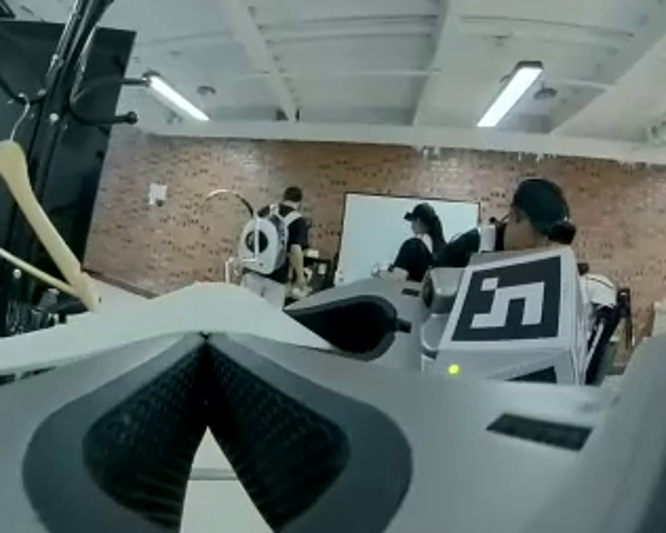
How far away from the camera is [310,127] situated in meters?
3.977

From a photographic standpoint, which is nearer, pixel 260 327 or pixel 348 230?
pixel 260 327

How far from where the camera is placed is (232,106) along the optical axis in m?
3.866

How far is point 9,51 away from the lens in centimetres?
40.1

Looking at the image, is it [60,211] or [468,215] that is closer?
[60,211]

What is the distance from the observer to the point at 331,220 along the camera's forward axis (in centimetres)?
409.4

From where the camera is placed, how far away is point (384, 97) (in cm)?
355.3

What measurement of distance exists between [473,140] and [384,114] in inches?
45.47

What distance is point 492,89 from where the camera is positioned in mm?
3160

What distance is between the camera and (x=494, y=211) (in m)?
4.002

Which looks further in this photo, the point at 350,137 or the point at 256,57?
the point at 350,137

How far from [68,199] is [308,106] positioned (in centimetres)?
388.9

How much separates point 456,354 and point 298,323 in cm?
12.9

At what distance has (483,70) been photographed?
2790 millimetres

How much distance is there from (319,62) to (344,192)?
5.556ft

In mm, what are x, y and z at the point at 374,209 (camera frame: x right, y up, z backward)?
(407, 534, -3201)

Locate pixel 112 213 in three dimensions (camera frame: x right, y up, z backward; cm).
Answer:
(-329.6, 65.5, -404.2)

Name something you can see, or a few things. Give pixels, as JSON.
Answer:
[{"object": "white hanger", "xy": [95, 331]}]
